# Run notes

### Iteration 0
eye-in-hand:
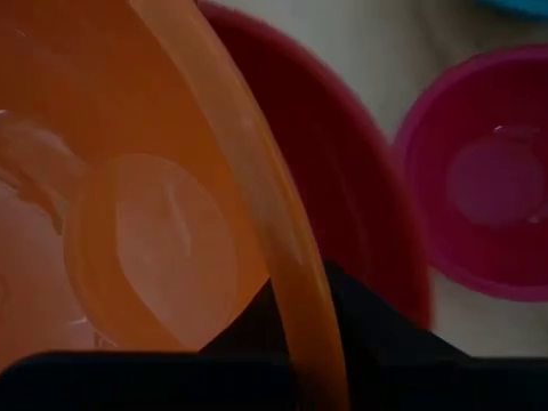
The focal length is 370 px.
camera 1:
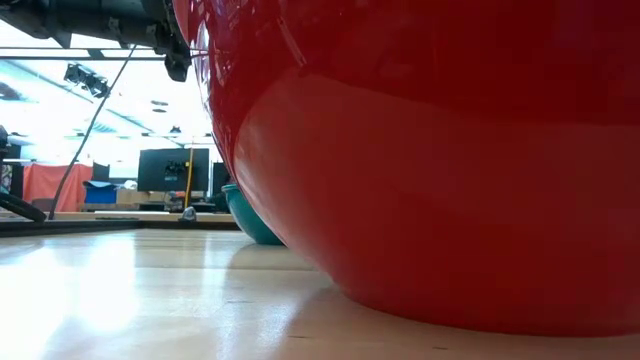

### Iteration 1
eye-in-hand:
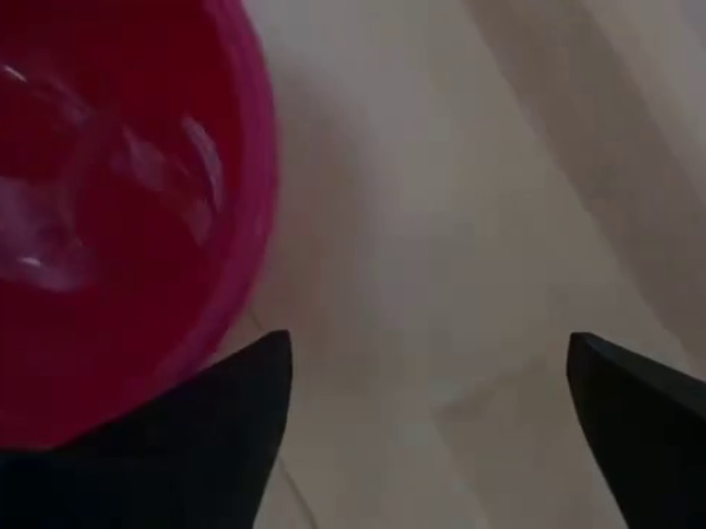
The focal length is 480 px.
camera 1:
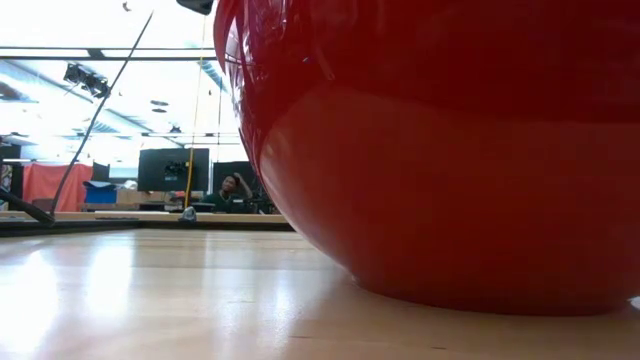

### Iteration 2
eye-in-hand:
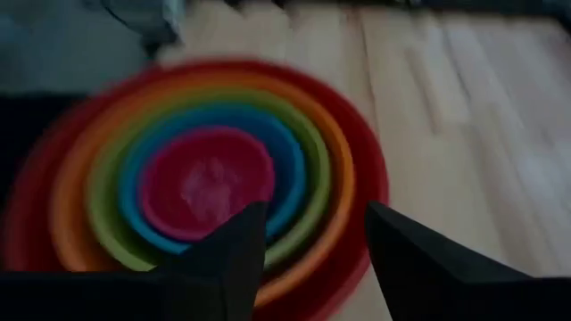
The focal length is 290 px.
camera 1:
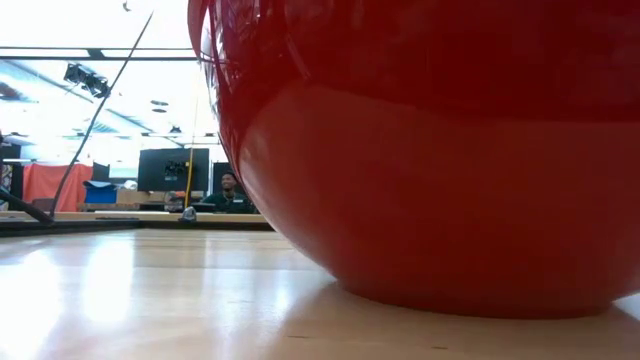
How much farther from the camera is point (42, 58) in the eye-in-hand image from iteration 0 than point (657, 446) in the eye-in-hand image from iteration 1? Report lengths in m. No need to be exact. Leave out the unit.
0.05

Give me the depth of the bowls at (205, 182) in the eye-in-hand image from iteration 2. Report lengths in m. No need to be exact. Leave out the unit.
0.26

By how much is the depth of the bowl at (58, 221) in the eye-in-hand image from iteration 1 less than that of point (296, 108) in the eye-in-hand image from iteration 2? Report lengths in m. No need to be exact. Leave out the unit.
0.13

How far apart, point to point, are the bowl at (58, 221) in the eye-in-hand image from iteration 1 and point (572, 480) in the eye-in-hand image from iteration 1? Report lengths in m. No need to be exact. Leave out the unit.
0.16

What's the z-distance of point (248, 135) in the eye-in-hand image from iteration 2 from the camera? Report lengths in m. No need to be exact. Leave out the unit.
0.28

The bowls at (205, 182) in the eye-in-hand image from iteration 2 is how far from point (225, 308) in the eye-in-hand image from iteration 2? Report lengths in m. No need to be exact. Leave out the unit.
0.21

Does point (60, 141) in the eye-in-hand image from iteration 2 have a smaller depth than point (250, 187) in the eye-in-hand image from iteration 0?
No

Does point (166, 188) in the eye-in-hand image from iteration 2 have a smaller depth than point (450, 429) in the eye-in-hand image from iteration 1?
No

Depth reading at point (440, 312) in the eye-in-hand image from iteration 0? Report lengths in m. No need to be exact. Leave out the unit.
0.22

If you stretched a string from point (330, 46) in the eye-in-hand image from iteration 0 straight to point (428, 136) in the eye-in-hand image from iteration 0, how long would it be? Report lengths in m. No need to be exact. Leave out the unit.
0.10

